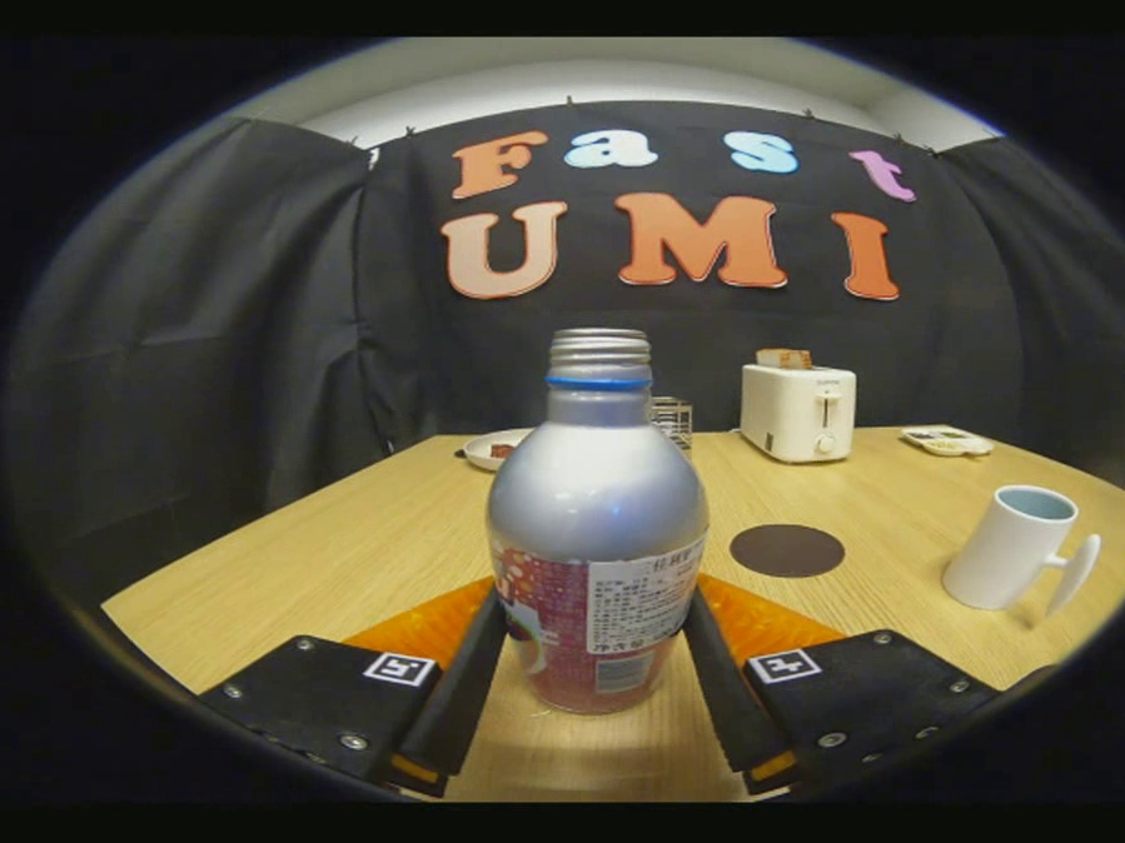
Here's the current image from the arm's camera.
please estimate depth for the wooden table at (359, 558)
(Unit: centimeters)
31.4 centimeters or so.
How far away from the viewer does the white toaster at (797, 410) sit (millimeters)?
The camera is 524 millimeters from the white toaster at (797, 410).
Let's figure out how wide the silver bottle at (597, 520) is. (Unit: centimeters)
About 6.1 centimeters, judging by the image.
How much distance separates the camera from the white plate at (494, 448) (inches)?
Close to 25.7 inches.
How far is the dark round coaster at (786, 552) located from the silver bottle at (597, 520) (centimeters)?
approx 28.0 centimeters
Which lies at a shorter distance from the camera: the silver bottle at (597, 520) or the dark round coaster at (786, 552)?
The silver bottle is in front.
